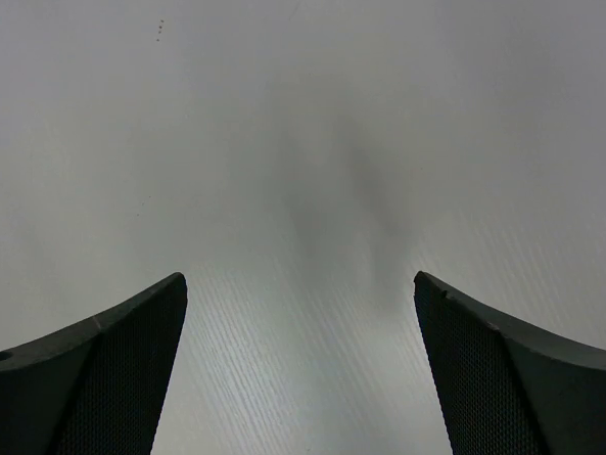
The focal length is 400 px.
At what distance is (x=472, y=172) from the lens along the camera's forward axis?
0.230 meters

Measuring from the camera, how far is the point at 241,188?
9.57 inches

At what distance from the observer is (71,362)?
3.07 inches

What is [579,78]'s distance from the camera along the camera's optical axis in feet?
0.737

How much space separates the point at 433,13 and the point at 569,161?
11.5cm

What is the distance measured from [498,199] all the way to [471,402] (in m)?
0.156

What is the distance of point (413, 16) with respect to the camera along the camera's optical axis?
23.4 centimetres

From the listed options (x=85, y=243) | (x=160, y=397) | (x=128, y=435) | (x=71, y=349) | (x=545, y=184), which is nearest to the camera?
(x=71, y=349)

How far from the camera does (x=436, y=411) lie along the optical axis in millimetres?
231

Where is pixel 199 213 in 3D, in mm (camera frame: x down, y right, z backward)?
(-9, -63, -245)

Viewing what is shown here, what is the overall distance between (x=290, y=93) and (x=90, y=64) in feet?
0.430

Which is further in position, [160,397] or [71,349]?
[160,397]

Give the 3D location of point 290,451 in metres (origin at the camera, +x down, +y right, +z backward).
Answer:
(0.135, -0.007, -0.239)

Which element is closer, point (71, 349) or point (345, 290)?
point (71, 349)

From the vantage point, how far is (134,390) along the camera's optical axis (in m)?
0.106

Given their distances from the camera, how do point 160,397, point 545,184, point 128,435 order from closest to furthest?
point 128,435
point 160,397
point 545,184

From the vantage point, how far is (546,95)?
0.226 meters

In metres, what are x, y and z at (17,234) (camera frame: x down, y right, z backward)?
(0.005, -0.186, -0.257)

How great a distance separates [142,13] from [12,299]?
20.2cm

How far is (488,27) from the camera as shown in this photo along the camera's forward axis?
0.230 m

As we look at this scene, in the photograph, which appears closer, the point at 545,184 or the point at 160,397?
the point at 160,397

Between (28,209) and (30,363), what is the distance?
228 millimetres

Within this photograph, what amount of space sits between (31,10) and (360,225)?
253 mm
